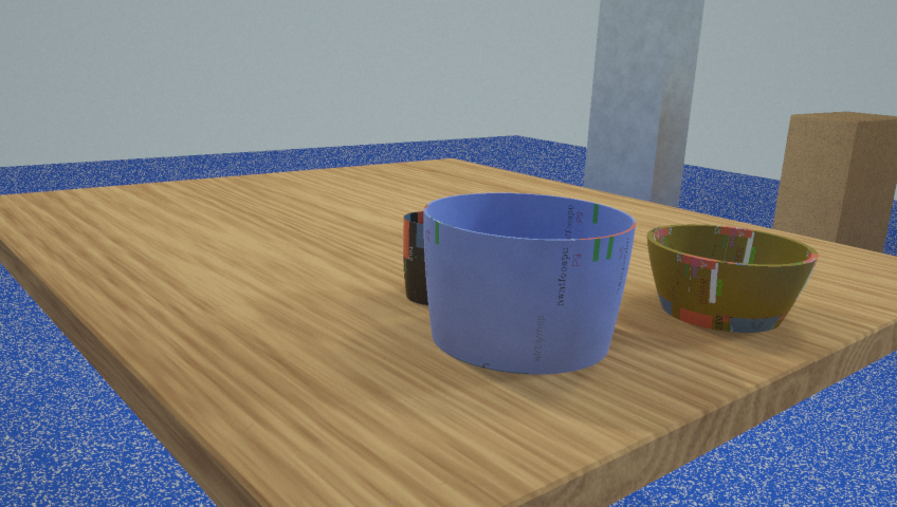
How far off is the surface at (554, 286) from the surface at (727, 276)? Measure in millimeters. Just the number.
154

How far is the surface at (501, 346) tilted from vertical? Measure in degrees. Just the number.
8

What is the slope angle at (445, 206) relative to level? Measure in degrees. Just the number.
88

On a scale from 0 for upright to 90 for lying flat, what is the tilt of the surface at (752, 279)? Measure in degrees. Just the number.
14

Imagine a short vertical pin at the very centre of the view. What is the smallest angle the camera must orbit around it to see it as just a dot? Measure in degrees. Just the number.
74

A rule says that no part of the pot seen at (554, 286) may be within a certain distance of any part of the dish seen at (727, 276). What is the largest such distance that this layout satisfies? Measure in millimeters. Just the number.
49

